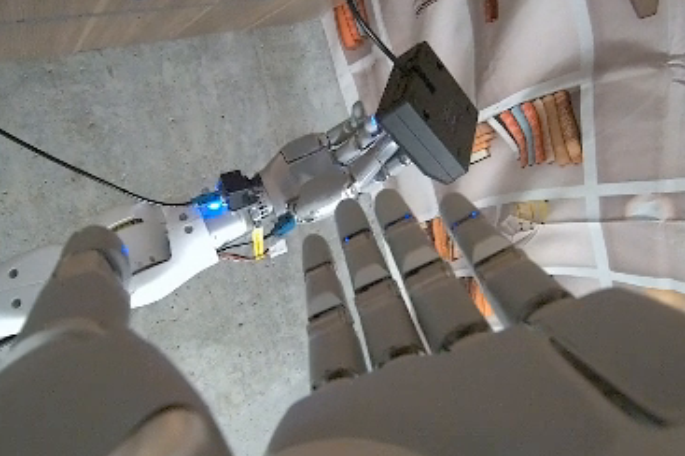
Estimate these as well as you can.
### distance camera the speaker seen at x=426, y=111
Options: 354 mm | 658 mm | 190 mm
354 mm

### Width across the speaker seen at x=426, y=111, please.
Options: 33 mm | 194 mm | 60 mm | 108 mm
108 mm

